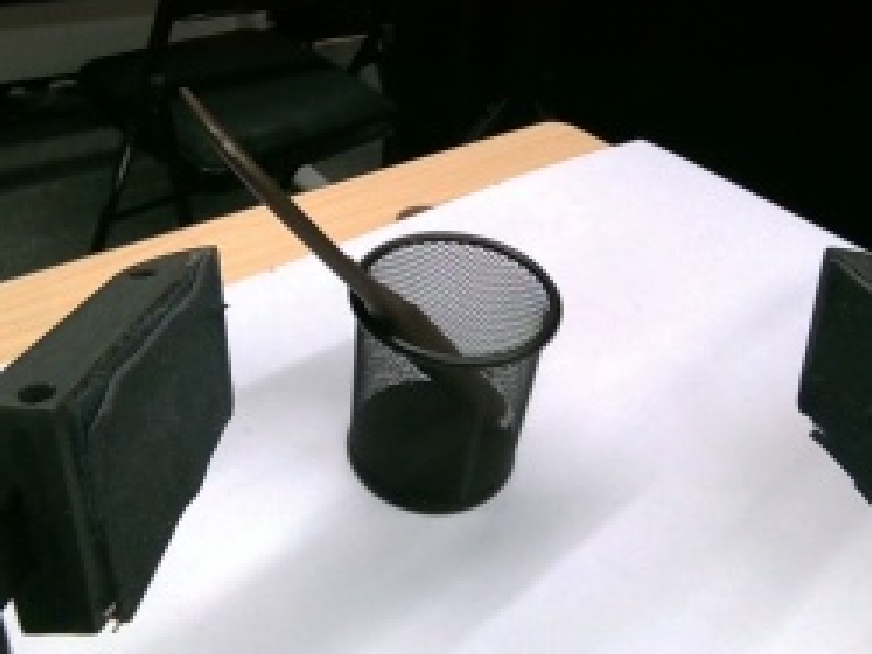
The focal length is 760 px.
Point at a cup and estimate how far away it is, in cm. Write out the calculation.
Position in the image: (436, 435)
Opposite edges: (396, 505), (475, 240)
Size in pixels = √((475 − 396)² + (505 − 240)²) = 277 px
Physical size ≈ 12.8 cm
Depth = focal length × physical size ÷ size in pixels = 760 × 12.8 ÷ 277 = 35.1 cm
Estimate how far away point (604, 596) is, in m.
0.328
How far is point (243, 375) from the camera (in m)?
0.405
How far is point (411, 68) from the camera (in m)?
1.626
